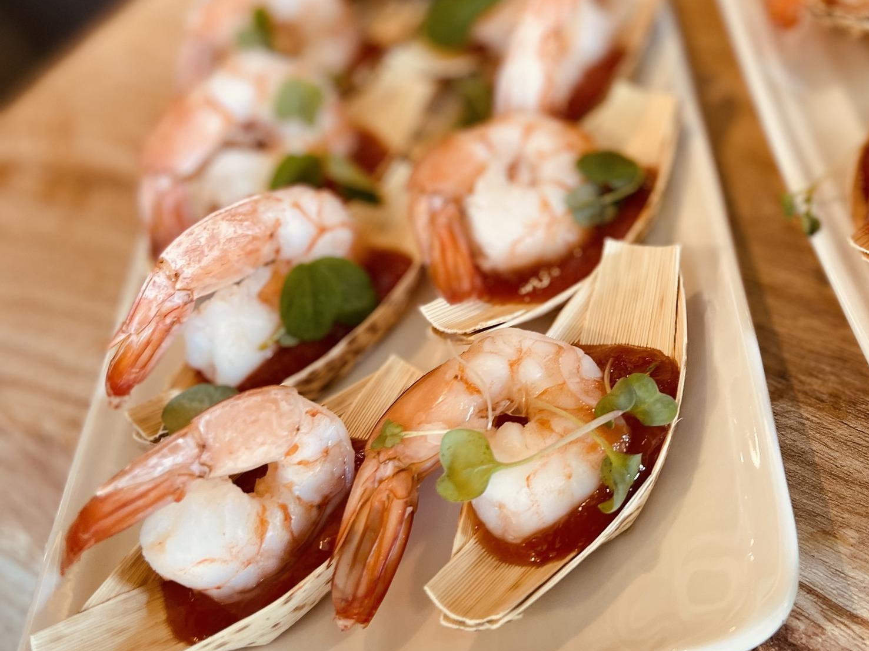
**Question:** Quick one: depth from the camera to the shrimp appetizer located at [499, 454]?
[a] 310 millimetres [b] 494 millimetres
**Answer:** a

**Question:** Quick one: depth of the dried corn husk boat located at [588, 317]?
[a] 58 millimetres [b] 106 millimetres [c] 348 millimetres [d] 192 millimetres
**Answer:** c

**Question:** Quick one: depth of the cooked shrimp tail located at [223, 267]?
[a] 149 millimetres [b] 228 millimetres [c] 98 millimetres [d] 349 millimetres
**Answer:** d

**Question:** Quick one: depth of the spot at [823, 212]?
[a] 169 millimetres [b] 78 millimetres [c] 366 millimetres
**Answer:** c

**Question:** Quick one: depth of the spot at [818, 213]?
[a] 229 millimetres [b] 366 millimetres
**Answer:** b

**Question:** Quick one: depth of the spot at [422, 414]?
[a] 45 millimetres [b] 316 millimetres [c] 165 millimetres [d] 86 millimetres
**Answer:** b

